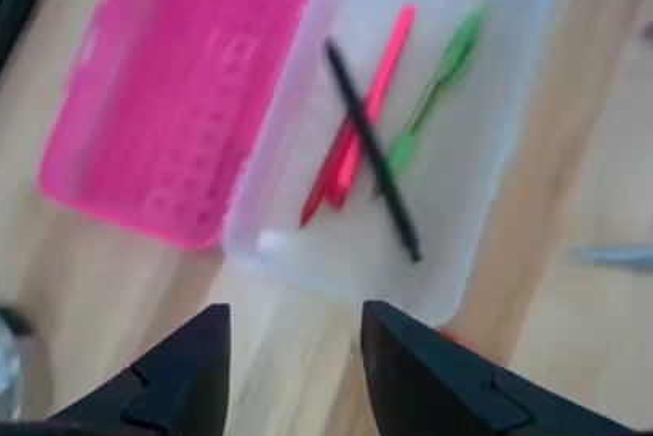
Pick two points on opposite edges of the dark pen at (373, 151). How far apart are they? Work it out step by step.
True span ≈ 15.2 cm
Edges: (326, 40), (419, 260)
Span in the image = √((419 - 326)² + (260 - 40)²) = 239 px
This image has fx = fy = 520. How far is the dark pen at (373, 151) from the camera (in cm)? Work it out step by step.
Depth = focal length · true span / span in the image = 520 · 15.2 / 239 = 33.1 cm
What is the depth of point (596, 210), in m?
0.287
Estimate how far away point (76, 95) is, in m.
0.347
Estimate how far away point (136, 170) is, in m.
0.353
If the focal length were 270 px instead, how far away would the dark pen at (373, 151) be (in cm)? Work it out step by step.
Depth = focal length · true span / span in the image = 270 · 15.2 / 239 = 17.2 cm
